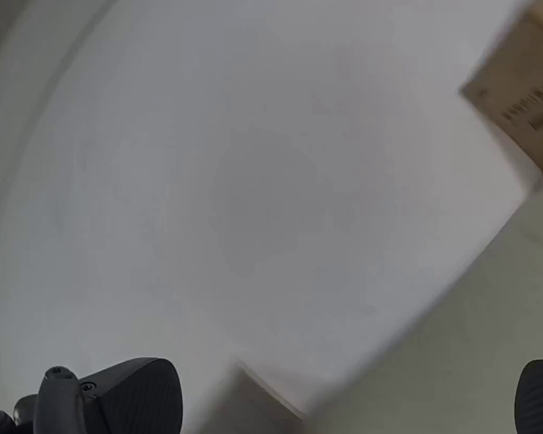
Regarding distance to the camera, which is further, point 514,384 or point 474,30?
point 474,30

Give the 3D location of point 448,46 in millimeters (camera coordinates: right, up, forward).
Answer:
(709, 749, 988)

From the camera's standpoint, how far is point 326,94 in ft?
3.75

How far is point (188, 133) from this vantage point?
132.9cm

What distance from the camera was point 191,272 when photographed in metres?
1.33

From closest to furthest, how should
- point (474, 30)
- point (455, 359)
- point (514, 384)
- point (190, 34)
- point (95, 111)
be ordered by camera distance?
point (514, 384) → point (455, 359) → point (474, 30) → point (190, 34) → point (95, 111)

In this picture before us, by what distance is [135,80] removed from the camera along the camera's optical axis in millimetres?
1440

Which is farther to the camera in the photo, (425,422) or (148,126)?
(148,126)

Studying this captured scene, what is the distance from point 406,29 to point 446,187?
723mm

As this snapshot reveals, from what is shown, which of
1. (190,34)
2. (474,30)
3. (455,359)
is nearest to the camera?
(455,359)

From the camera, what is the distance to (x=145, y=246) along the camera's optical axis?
140.6 centimetres

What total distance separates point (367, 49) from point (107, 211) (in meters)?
1.48

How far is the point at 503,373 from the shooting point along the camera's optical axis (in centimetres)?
40.9

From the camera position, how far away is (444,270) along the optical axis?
3.326 feet

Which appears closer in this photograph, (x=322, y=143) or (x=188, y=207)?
(x=322, y=143)

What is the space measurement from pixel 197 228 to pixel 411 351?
3.233 ft

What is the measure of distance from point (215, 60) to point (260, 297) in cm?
108.5

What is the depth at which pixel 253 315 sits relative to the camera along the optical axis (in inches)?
49.20

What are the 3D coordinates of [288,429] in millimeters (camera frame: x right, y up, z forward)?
(17, -874, 1048)

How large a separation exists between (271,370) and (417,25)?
5.484 ft

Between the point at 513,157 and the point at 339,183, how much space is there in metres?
0.74

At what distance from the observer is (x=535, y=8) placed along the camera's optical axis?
1.272ft

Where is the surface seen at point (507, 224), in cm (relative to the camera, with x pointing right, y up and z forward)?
(87.7, -3.1, 88.3)
